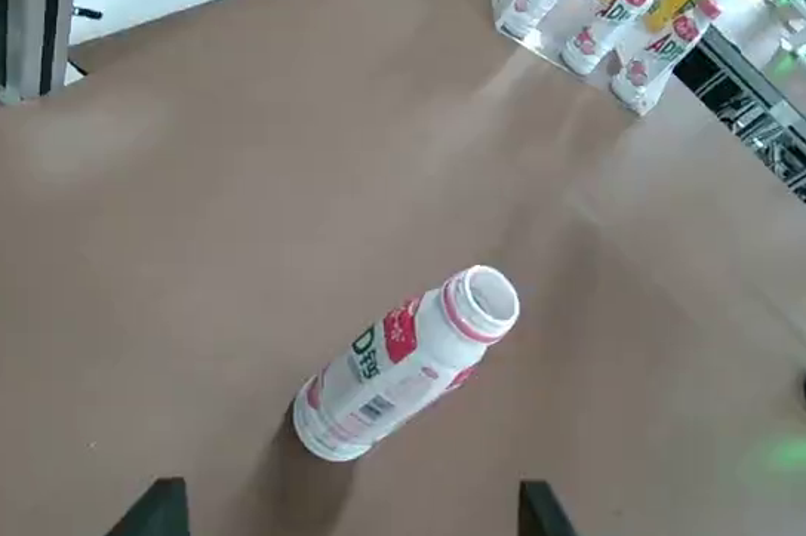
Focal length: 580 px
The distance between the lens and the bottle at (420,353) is 31 centimeters.
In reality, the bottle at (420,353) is 6 centimeters wide.
